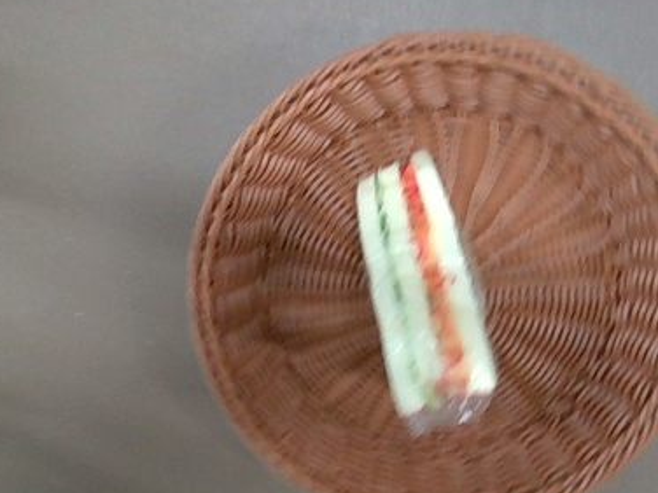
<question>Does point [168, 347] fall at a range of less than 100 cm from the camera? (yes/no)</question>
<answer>Yes.</answer>
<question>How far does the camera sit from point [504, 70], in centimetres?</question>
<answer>36.4 cm.</answer>
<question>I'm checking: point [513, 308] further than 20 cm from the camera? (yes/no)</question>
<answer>Yes.</answer>
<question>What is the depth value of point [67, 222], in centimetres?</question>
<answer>46.0 cm.</answer>
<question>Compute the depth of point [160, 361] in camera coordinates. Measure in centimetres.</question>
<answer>47.0 cm.</answer>
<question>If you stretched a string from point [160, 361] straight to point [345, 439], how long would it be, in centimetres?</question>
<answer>14.2 cm.</answer>
